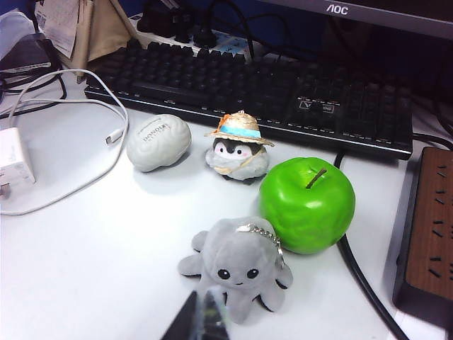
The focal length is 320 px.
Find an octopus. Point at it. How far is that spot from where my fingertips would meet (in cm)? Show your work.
Where the fingertips would meet: at (200, 294), depth ≈ 9.6 cm
Octopus: at (238, 260), depth ≈ 22.6 cm
Ahead = object depth - fingertip depth = 22.6 - 9.6 = 13.0 cm
Right of the fingertips ≈ 1.4 cm
Down from the fingertips ≈ 2.7 cm
Straight-line distance = √(ahead² + right² + down²) = √(13.0² + 1.4² + 2.7²) = 13.4 cm
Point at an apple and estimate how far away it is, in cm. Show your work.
Location: (307, 197)
Edge pixels: (282, 163), (335, 242)
Apparent size = √((335 - 282)² + (242 - 163)²) = 95 px
Actual size ≈ 7.8 cm
Depth = focal length × actual size / apparent size = 320 × 7.8 / 95 = 26.3 cm
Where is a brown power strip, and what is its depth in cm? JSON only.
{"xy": [423, 283], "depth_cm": 23.3}
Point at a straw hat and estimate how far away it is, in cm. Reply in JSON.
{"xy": [236, 127], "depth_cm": 32.5}
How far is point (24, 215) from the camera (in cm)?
31.1
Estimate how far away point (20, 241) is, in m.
0.289
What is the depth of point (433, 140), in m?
0.407
